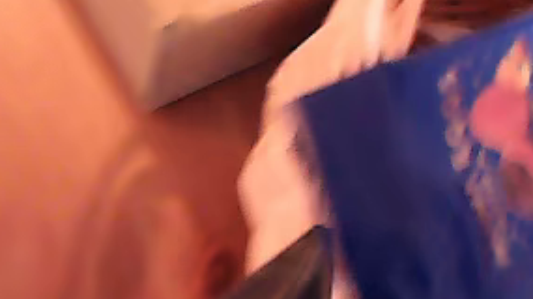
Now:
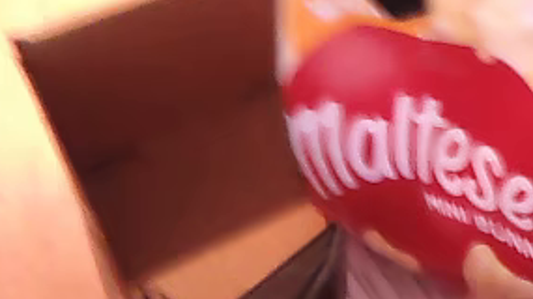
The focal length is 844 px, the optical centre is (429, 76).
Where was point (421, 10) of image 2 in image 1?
out of view
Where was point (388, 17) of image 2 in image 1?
out of view
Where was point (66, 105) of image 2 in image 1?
out of view
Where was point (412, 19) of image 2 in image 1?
out of view
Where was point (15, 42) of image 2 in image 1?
out of view
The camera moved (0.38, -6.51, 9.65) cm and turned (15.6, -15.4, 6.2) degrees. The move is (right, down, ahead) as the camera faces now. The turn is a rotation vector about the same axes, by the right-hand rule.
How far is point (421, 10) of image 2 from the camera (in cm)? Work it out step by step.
In image 1: out of view, so can't triangulate
Depth by eye ≈ 18.2 cm
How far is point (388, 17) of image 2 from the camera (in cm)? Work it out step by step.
In image 1: out of view, so can't triangulate
Depth by eye ≈ 18.7 cm
